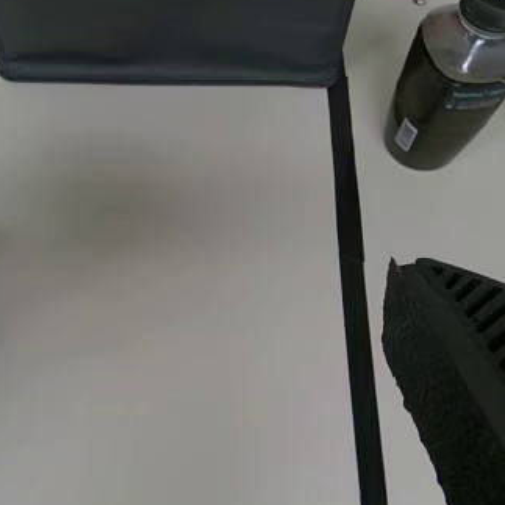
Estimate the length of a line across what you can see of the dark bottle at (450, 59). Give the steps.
Real size ~ 7.3 cm
Opposite edges: (416, 34), (502, 99)
Size in pixels = sqrt((502 - 416)**2 + (99 - 34)**2) = 108 px
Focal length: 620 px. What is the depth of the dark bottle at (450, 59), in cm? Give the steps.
Depth = focal length * real size / size in pixels = 620 * 7.3 / 108 = 41.9 cm
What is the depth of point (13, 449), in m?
0.411
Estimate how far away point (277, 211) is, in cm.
49.1
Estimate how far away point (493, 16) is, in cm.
37.2
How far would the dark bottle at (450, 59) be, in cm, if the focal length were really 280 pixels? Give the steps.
Depth = focal length * real size / size in pixels = 280 * 7.3 / 108 = 18.9 cm
